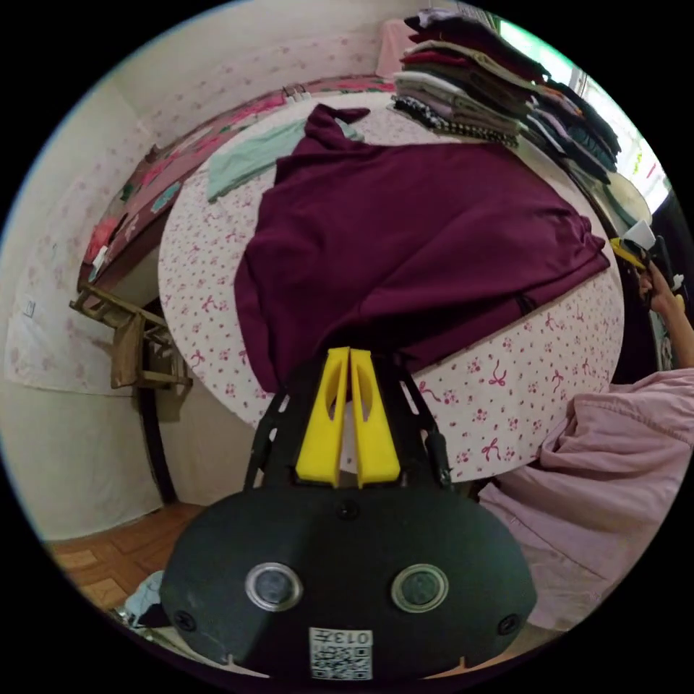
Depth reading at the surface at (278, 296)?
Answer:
roughly 0.217 m
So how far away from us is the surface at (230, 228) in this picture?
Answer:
roughly 0.267 m
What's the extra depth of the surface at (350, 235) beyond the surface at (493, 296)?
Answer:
roughly 0.033 m
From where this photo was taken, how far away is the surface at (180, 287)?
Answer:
roughly 0.257 m
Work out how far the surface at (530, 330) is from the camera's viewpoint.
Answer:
roughly 0.198 m
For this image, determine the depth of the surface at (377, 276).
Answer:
roughly 0.206 m
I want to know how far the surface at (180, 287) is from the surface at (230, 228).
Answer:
roughly 0.129 m
